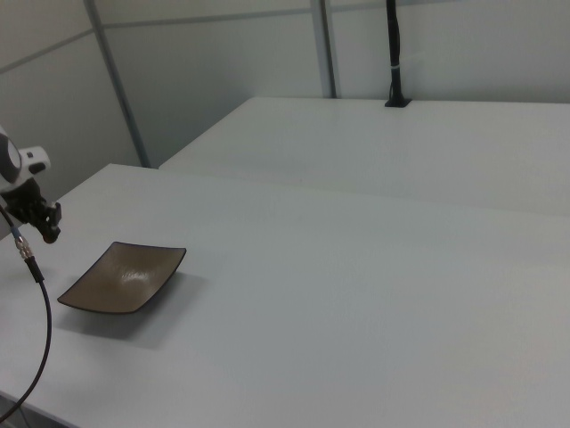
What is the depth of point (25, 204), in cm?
116.9
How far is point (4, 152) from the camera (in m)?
1.006
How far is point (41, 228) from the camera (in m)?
1.276
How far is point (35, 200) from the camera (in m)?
1.180
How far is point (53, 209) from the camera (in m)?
1.199
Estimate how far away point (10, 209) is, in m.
1.230
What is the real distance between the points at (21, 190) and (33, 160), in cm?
7.0
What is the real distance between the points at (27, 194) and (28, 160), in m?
0.077
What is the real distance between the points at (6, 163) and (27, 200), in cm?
17.6
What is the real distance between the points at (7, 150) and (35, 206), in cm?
21.0
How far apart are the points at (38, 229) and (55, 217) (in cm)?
8.8
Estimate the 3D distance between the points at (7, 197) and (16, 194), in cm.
2.1
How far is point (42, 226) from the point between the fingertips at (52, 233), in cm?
2.6
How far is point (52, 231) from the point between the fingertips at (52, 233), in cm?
3.0
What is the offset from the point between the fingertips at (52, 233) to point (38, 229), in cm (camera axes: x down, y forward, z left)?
-0.9, -2.2, 2.2
